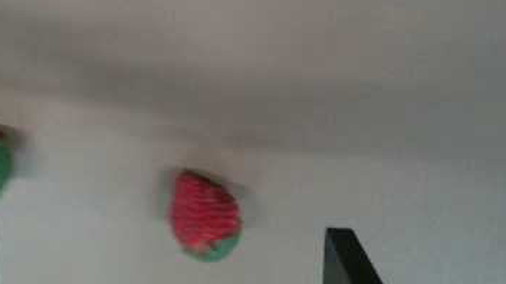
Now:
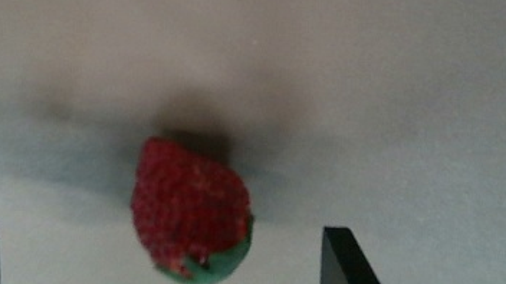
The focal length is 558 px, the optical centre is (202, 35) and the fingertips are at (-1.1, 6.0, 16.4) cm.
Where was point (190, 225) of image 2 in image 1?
[204, 223]
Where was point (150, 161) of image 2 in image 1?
[180, 185]
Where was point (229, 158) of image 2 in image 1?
[227, 185]
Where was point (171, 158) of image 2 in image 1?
[193, 184]
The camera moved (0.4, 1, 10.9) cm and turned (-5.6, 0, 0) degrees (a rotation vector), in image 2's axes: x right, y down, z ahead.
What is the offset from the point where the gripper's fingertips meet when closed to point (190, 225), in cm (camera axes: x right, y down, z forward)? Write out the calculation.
In image 1: (204, 223)
Lens distortion: small
Without the rotation = (204, 223) rotated by (5.6, 0, 0) degrees = (204, 164)
Shift in y = 164 − 225 = -61 px
Pixels from centre = 164 − 35 = 129 px
Depth = (focal length × move down − pixels from centre × move ahead) / shift = (558 × 1 − 129 × 10.9) / (-61) = (558 − 1406.1) / (-61) = -848.1 / (-61) = 13.9 cm
Right of the camera = (x − centre x) × depth / focal length = (190 − 202) × 13.9 / 558 = -0.3 cm
Down from the camera = (y − centre y) × depth / focal length = (225 − 35) × 13.9 / 558 = 4.7 cm
Offset = (right, down, depth) − fingertips = (-0.3, 4.7, 13.9) − (-1.1, 6.0, 16.4) = (0.8, -1.3, -2.5) cm
Between the fingers? maybe
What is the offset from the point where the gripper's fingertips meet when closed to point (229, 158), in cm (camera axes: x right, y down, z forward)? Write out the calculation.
In image 1: (227, 185)
Lens distortion: small
Without the rotation = (227, 185) rotated by (5.6, 0, 0) degrees = (226, 128)
Shift in y = 128 − 158 = -30 px
Pixels from centre = 128 − 35 = 93 px
Depth = (focal length × move down − pixels from centre × move ahead) / shift = (558 × 1 − 93 × 10.9) / (-30) = (558 − 1013.7) / (-30) = -455.7 / (-30) = 15.2 cm
Right of the camera = (x − centre x) × depth / focal length = (229 − 202) × 15.2 / 558 = 0.7 cm
Down from the camera = (y − centre y) × depth / focal length = (158 − 35) × 15.2 / 558 = 3.4 cm
Offset = (right, down, depth) − fingertips = (0.7, 3.4, 15.2) − (-1.1, 6.0, 16.4) = (1.8, -2.6, -1.2) cm
Between the fingers? no
